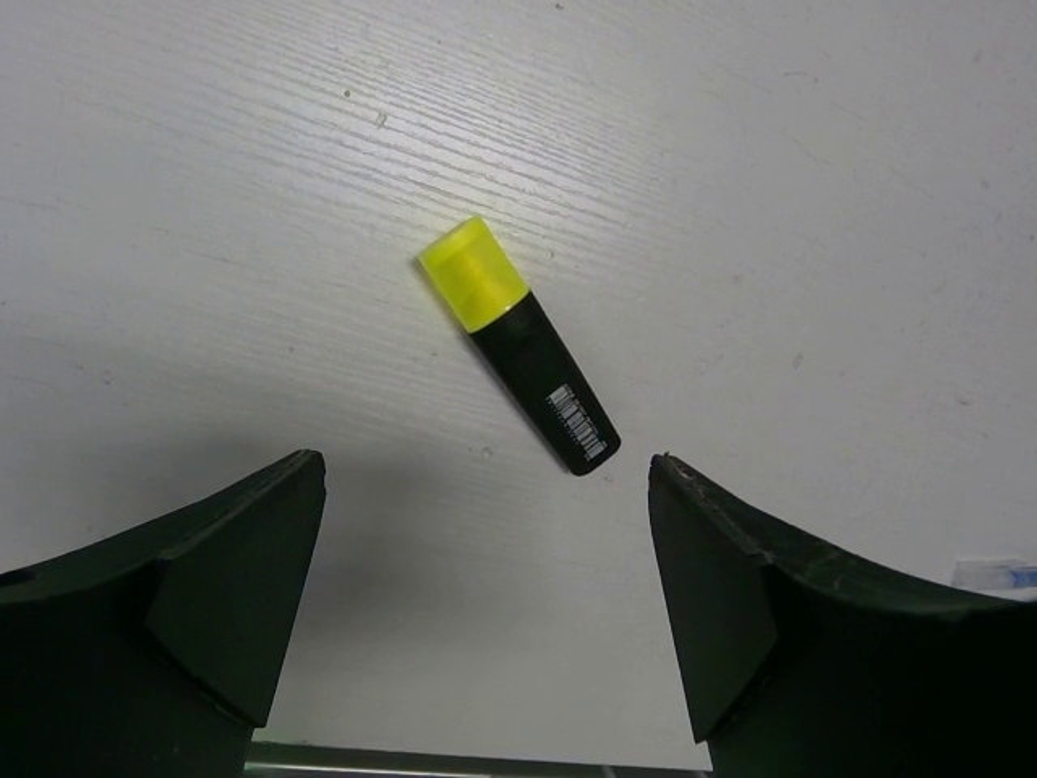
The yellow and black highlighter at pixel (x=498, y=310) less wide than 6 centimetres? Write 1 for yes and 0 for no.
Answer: 1
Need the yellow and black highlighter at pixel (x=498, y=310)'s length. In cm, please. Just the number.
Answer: 10.3
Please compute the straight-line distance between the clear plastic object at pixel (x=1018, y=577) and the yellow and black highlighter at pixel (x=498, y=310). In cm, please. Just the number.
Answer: 32.3
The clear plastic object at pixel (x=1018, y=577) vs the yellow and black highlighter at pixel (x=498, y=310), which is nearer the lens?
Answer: yellow and black highlighter
